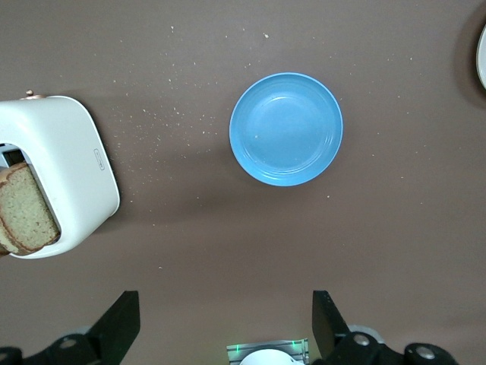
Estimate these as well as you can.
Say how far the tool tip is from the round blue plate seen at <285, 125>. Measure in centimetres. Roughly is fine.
approximately 41 centimetres
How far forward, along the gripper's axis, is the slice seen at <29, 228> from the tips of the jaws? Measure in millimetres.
approximately 207 millimetres
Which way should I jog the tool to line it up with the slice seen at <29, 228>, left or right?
left
